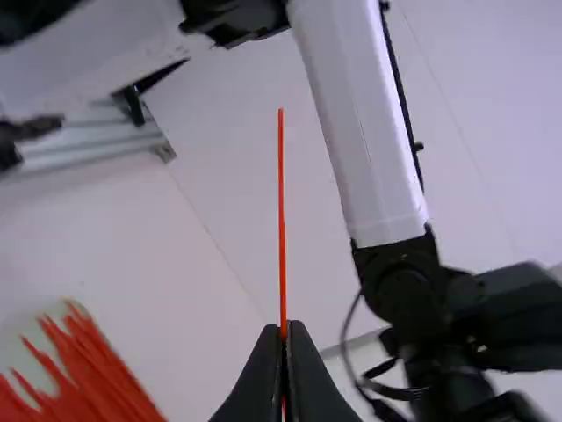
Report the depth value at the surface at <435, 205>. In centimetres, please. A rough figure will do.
72 centimetres.
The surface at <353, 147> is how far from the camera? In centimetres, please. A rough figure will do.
23 centimetres.
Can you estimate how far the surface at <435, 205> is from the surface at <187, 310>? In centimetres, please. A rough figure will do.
54 centimetres.
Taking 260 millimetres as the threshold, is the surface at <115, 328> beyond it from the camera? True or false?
True.
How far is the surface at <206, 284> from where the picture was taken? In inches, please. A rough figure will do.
29 inches.
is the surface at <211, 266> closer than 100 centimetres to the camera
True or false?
True.
